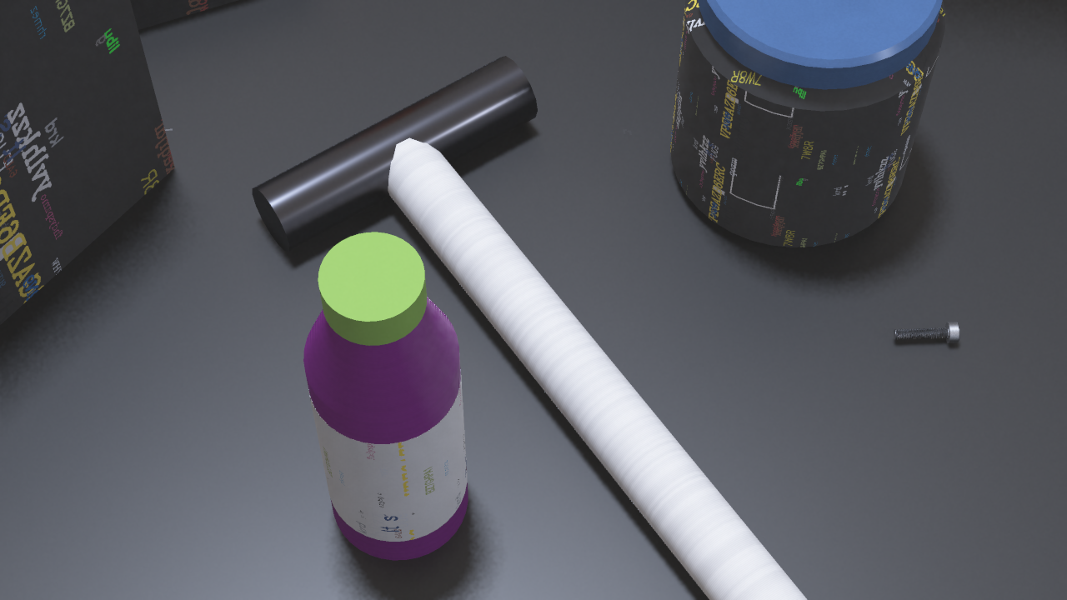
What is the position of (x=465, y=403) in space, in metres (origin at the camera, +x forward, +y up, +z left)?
(0.669, -0.037, 0.024)

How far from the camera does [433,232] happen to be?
2.246 ft

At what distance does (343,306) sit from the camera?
525mm

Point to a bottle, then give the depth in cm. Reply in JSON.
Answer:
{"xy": [387, 400], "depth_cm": 54.9}

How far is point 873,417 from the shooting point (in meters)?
0.666

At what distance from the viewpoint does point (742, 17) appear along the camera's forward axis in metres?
0.624

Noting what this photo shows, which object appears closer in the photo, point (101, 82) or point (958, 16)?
point (101, 82)

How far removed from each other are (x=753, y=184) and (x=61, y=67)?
0.242 m

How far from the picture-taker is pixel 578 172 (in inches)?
28.46

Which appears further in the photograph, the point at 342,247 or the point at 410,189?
the point at 410,189

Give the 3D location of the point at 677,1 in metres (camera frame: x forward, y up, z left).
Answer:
(0.769, 0.122, -0.059)

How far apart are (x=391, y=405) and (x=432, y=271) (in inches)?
6.05

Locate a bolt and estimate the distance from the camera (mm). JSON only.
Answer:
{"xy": [934, 332], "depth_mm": 679}

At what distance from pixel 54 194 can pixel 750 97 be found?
0.247 meters

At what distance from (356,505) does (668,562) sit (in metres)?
0.109

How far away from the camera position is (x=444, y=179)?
69.0cm

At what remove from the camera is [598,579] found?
63.3 centimetres

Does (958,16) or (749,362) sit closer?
(749,362)

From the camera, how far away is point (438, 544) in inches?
25.06
